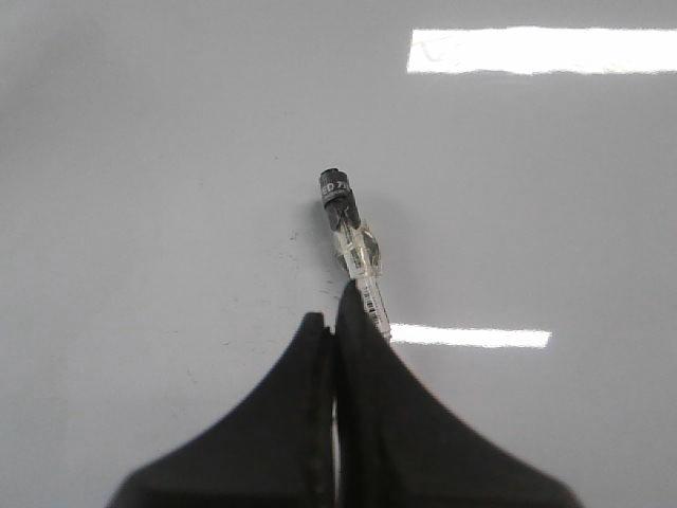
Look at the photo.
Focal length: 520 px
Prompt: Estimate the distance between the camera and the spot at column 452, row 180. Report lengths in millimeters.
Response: roughly 368 millimeters

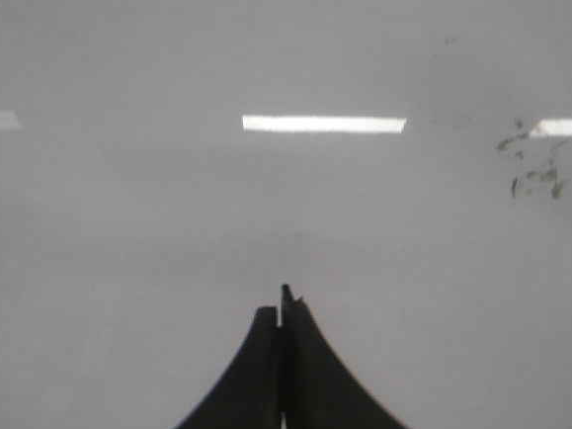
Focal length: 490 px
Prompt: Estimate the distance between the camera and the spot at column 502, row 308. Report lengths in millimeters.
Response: roughly 377 millimeters

